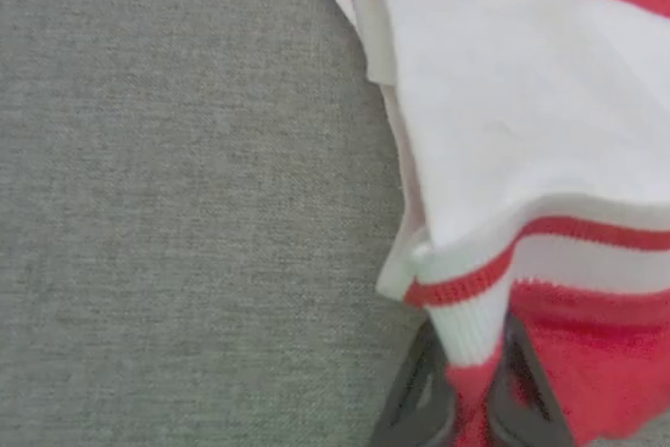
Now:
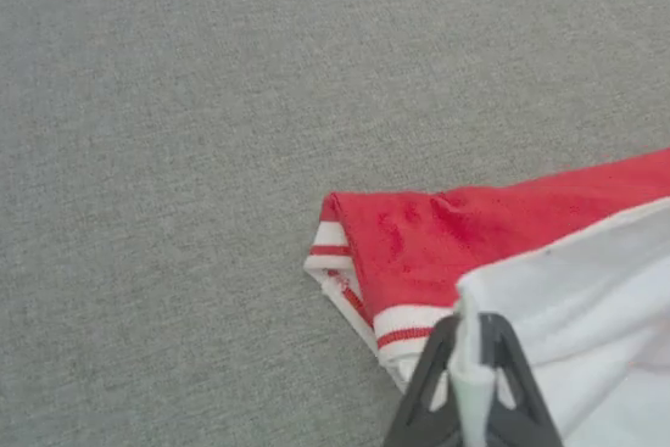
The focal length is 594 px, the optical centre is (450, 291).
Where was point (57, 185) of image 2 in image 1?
[105, 23]
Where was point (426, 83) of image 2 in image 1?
hidden
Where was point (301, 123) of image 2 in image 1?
hidden
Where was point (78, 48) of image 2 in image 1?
out of view
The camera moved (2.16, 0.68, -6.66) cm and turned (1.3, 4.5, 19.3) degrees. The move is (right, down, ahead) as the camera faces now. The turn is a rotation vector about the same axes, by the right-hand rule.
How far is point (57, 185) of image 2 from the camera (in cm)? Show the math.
Match in image 1: (105, 23)
Lens distortion: small
Without the rotation = (105, 23) rotated by (-1.3, -4.5, -19.3) degrees = (-29, 167)
Disparity in x = -29 - 57 = -86 px
Pixels from centre = -29 - 450 = -479 px
Depth = (focal length * move right - pixels from centre * move ahead) / disparity = (594 * 2.16 - (-479) * (-6.66)) / (-86) = (1283.04 - 3190.14) / (-86) = -1907.1 / (-86) = 22.2 cm
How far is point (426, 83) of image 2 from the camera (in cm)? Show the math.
Match in image 1: hidden, so can't triangulate
Depth ≈ 25.6 cm
